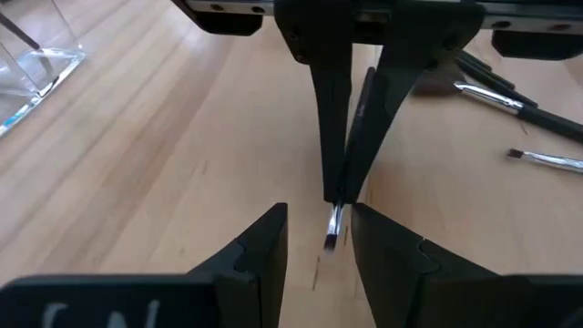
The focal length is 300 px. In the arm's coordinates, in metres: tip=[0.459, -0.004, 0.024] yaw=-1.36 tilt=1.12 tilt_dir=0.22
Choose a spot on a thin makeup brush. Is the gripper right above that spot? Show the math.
Thin makeup brush: at (333, 223)
Where the gripper would land: (318, 251)
Error right in the picture ≈ 0.006 m
Error up in the picture ≈ 0.009 m
Picture right, in the arm's axes = (cos(yaw), sin(yaw)) = (cos(-1.36), sin(-1.36)) = (0.209, -0.978)
Picture up, in the arm's axes = (-sin(yaw), cos(yaw)) = (0.978, 0.209)
Move = error right * picture right + error up * picture up = 0.006 * (0.209, -0.978) + 0.009 * (0.978, 0.209) = (0.010, -0.004) m
New position = tip + move = (0.459, -0.004) + (0.010, -0.004) = (0.469, -0.008) m
Length of the move = sqrt(0.010^2 + (-0.004)^2) = 0.011 m
Lined up (within 0.02 m)? 0.011 < 0.02, so yes
